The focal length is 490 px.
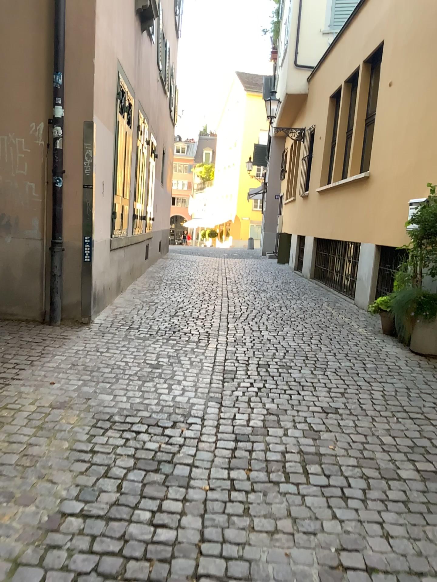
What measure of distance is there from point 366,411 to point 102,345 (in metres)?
2.31

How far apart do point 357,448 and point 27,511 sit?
5.67ft

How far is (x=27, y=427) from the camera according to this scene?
8.83ft

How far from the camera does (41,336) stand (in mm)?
4461

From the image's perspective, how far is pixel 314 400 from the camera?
3422 mm

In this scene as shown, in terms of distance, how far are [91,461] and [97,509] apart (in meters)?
0.41

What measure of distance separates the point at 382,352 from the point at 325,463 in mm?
2528

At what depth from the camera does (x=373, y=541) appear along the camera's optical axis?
1911 millimetres

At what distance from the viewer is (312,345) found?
15.9ft

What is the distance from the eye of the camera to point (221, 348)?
4.59m

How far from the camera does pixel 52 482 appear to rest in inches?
85.6

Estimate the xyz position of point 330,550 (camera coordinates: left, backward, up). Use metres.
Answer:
(-0.43, -1.84, -1.01)

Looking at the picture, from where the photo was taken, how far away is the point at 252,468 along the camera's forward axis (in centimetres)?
244

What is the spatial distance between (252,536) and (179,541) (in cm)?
29

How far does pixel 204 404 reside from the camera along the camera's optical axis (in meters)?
3.24

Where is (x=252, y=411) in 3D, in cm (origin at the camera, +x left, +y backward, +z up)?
(-23, -318, -83)

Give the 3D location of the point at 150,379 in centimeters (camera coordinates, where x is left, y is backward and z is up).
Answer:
(50, -362, -71)
